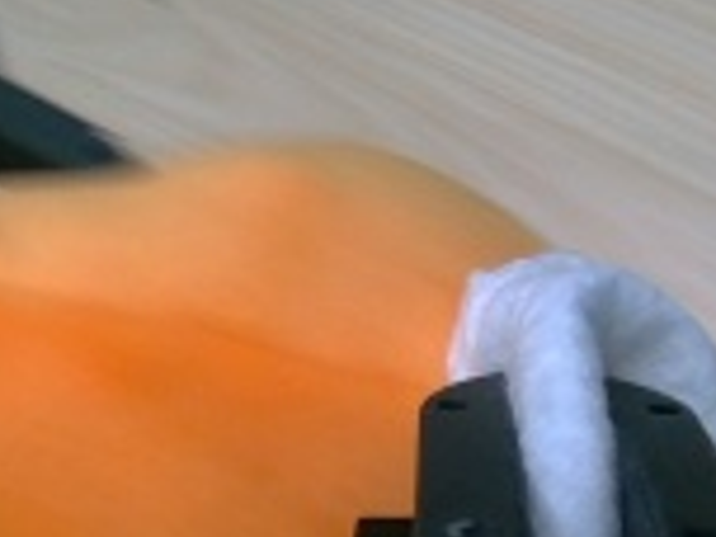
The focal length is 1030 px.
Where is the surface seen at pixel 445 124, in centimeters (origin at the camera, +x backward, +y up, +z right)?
(-30.9, 4.2, 2.7)

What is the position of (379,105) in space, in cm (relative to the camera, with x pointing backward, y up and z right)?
(-32.4, 4.9, 0.8)

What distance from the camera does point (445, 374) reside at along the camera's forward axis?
0.403 feet

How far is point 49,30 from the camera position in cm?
41.3

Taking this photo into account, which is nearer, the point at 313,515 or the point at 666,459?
the point at 666,459

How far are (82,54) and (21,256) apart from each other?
10.77 inches

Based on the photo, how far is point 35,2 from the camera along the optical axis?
43.2 cm

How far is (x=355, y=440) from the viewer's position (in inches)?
4.60

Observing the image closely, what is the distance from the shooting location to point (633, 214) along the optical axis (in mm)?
263

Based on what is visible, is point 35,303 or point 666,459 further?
point 35,303

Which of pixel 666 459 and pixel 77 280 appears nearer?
pixel 666 459

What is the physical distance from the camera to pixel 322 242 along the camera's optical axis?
0.450ft

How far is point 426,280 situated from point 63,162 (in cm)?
7.2

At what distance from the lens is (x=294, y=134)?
327 mm

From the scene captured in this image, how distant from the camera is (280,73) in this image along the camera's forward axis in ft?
1.153

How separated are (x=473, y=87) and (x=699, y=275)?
0.342 ft

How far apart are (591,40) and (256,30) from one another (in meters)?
0.120

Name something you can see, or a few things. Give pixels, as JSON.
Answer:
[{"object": "folded white wipe", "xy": [600, 365]}]
